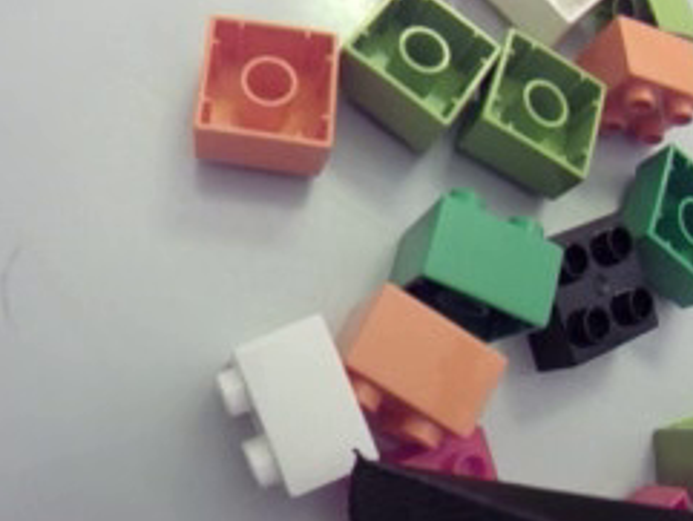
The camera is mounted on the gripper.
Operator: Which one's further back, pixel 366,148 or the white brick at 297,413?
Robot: Pixel 366,148
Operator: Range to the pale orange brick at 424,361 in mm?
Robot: 131 mm
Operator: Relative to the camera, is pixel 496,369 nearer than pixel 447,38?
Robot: Yes
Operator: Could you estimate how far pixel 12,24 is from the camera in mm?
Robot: 161 mm
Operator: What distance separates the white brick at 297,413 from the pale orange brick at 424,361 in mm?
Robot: 28 mm
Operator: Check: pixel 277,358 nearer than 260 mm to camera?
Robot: Yes
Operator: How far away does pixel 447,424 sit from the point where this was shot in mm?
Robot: 129 mm
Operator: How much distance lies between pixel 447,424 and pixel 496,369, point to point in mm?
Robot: 16 mm
